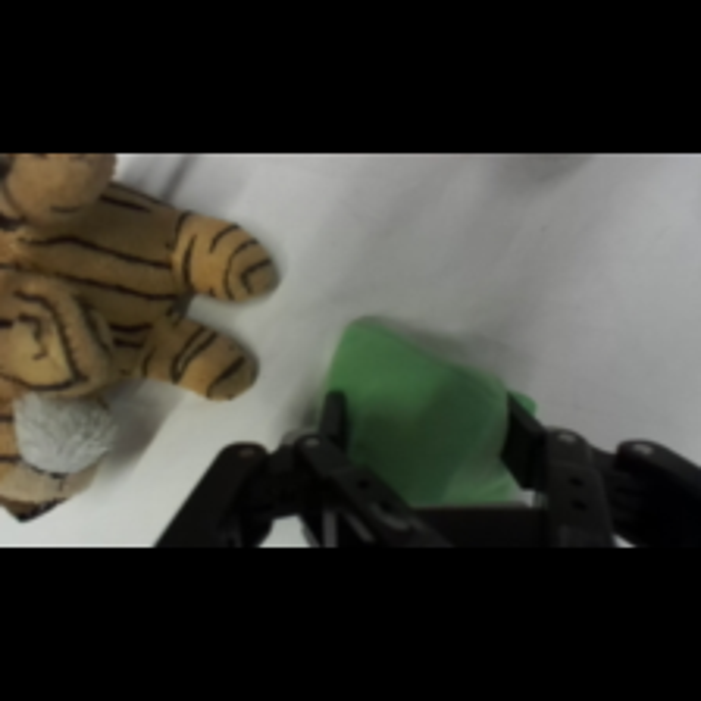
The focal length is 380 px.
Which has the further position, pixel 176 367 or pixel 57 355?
pixel 176 367

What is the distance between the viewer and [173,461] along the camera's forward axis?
0.170 metres

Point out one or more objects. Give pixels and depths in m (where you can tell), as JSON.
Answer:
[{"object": "striped tiger toy", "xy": [111, 314]}, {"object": "green triangle", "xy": [420, 424], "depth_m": 0.131}, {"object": "white table", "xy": [517, 251], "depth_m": 0.168}]

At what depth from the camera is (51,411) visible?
0.120m

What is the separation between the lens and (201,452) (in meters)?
0.170

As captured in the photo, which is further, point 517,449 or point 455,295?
point 455,295

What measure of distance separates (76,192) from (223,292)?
58 millimetres

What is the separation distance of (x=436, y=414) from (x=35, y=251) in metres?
0.132

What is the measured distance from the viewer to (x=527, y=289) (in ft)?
0.556

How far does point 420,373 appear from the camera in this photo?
136mm

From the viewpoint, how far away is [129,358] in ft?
0.471

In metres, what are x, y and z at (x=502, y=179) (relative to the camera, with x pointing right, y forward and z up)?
(0.065, 0.165, 0.076)

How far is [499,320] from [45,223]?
0.544 ft

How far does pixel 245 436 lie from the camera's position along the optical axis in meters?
0.170

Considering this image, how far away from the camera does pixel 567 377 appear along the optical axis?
174mm

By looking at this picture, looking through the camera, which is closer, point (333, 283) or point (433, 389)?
point (433, 389)

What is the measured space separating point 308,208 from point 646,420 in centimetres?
18.3

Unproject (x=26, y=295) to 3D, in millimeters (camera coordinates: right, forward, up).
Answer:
(-87, 101, 16)
